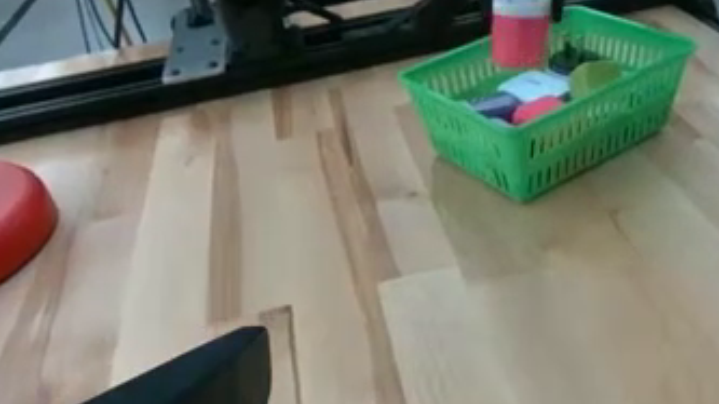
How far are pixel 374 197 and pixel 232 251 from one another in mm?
89

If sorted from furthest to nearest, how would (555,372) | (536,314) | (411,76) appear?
(411,76), (536,314), (555,372)

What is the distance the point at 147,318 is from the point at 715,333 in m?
0.277

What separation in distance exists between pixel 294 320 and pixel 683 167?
9.46 inches

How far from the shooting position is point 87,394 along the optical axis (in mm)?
336

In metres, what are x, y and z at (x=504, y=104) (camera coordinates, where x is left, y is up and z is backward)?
(-0.092, 0.061, -0.437)

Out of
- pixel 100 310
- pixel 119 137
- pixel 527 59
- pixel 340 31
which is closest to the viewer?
pixel 527 59

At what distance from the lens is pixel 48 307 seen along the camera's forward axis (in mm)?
399

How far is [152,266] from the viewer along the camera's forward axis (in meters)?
0.411

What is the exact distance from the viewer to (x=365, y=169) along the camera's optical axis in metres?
0.458

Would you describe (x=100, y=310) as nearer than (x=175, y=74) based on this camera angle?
Yes

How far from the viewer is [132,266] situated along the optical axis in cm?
41.5

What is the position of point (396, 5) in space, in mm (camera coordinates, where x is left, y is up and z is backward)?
(-37, 185, -670)

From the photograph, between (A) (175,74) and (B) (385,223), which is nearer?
(B) (385,223)

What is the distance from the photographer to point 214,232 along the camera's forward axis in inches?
16.91

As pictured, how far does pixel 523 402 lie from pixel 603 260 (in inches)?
3.91

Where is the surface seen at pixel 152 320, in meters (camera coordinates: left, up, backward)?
(0.104, -0.061, -0.372)

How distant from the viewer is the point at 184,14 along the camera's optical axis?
27.73 inches

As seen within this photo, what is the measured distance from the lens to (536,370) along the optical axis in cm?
29.1

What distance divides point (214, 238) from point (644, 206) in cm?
24.8

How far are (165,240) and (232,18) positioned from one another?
221mm

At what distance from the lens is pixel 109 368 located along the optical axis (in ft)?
1.143
